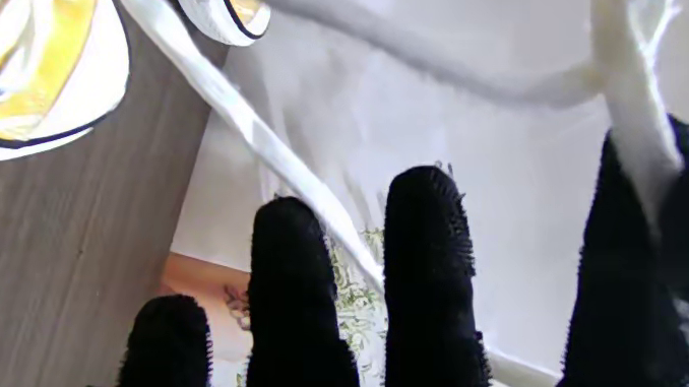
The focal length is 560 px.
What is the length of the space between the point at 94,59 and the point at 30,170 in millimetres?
104

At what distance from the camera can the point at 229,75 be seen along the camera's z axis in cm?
51.8

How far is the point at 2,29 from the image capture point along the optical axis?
15.6 centimetres

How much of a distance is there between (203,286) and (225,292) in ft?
0.064

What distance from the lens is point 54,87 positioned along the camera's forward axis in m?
0.187

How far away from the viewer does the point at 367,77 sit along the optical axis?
52.6cm

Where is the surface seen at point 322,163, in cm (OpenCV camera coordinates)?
(-1.8, -2.7, 52.4)

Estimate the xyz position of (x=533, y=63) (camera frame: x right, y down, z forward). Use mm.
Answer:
(183, -125, 531)

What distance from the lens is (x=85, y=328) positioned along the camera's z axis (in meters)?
0.403

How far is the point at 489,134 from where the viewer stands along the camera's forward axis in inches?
20.85

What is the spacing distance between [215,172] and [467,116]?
24.0 cm

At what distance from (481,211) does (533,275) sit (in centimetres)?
8.2

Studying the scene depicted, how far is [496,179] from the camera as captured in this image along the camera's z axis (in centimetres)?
52.9

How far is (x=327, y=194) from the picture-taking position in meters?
0.522
